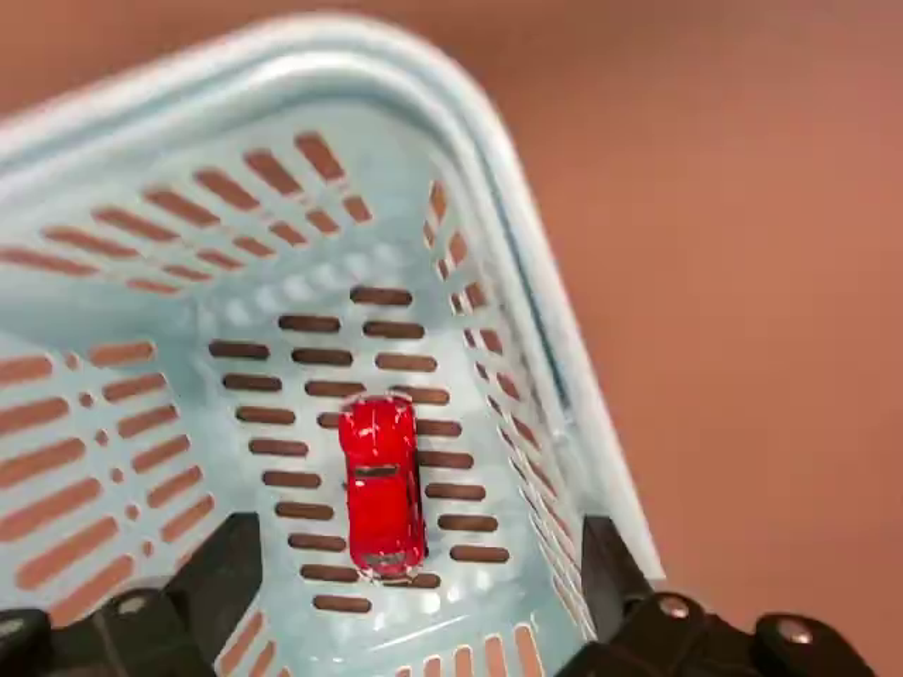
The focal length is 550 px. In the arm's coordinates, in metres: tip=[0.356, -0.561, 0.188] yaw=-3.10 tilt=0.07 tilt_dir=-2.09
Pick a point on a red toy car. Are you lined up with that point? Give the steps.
Red toy car: pixel (377, 437)
Going straight down, the gripper lands at: (434, 406)
Error right in the image ≈ -0.031 m
Error up in the image ≈ -0.011 m
Image right, in the arm's axes = (cos(yaw), sin(yaw)) = (cos(-3.10), sin(-3.10)) = (-0.999, -0.042)
Image up, in the arm's axes = (-sin(yaw), cos(yaw)) = (0.042, -0.999)
Move = error right · image right + error up · image up = -0.031 · (-0.999, -0.042) + (-0.011) · (0.042, -0.999) = (0.031, 0.012) m
Target = tip + move = (0.356, -0.561) + (0.031, 0.012) = (0.387, -0.549) m
Distance to move = √(0.031² + 0.012²) = 0.033 m
Lined up (within 0.02 m)? 0.033 ≥ 0.02, so no
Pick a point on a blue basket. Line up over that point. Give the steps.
Blue basket: pixel (271, 224)
Going straight down, the gripper lands at: (434, 406)
Error right in the image ≈ -0.078 m
Error up in the image ≈ 0.103 m
Image right, in the arm's axes = (cos(yaw), sin(yaw)) = (cos(-3.10), sin(-3.10)) = (-0.999, -0.042)
Image up, in the arm's axes = (-sin(yaw), cos(yaw)) = (0.042, -0.999)
Move = error right · image right + error up · image up = -0.078 · (-0.999, -0.042) + 0.103 · (0.042, -0.999) = (0.082, -0.100) m
Target = tip + move = (0.356, -0.561) + (0.082, -0.100) = (0.438, -0.661) m
Distance to move = √(0.082² + (-0.100)²) = 0.129 m
Already lined up (within 0.02 m)? 0.129 ≥ 0.02, so no
